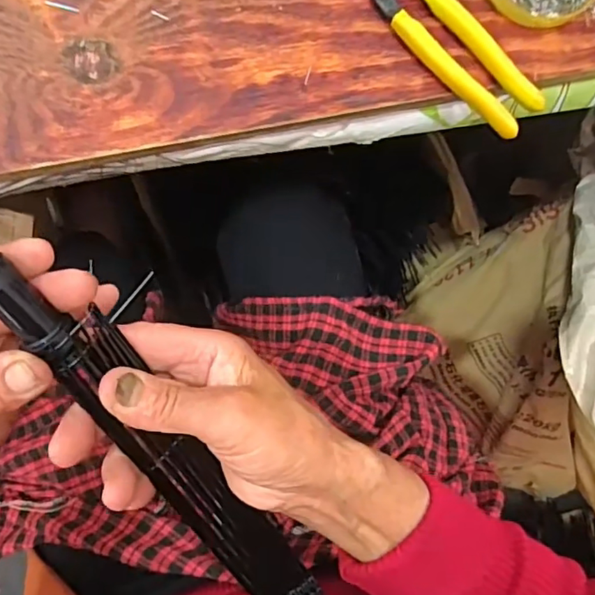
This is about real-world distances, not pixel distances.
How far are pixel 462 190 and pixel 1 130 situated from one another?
790mm

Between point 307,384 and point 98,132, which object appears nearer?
point 98,132

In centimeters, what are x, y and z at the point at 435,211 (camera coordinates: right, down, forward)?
(27.8, -17.1, 109.7)

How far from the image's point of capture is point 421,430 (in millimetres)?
438

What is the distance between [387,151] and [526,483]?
0.721m

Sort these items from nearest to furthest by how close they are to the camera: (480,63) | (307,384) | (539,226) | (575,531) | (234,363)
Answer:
1. (234,363)
2. (480,63)
3. (307,384)
4. (539,226)
5. (575,531)

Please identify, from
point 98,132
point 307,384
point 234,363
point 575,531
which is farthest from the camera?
point 575,531

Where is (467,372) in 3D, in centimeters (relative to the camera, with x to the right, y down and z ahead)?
(30.8, 13.6, 97.1)

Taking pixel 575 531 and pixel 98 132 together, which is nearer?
pixel 98 132

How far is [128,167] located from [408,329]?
0.257m

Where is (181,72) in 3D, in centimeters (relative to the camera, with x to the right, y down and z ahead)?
(-7.1, -13.7, 33.5)

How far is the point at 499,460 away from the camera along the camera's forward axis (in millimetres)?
945

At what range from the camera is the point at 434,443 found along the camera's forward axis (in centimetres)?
43.6

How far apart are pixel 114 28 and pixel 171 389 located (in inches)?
9.12

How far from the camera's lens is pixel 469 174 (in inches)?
45.86

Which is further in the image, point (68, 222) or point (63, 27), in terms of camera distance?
point (68, 222)

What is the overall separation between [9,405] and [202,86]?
21.9 centimetres

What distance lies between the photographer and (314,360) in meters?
0.444

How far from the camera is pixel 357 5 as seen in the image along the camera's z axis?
13.91 inches

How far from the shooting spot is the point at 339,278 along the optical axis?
1006 mm

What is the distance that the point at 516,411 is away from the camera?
2.740ft

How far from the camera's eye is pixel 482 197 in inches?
45.32

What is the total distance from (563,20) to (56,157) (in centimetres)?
34.0
